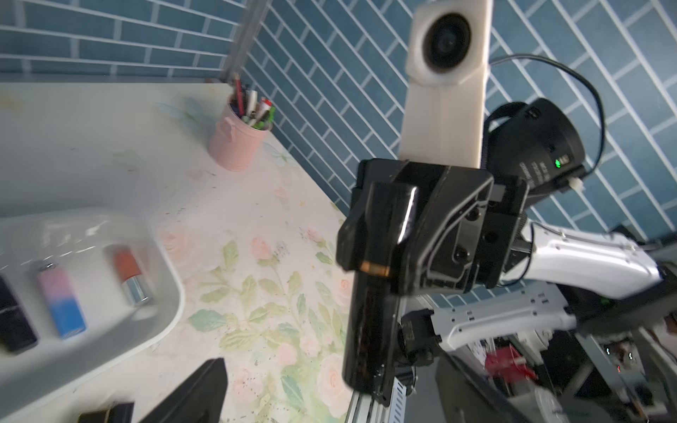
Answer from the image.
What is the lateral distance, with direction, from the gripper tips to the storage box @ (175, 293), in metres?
left 0.186
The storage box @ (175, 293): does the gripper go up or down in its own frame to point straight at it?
down
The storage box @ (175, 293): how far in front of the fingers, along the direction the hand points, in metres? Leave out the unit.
0.157
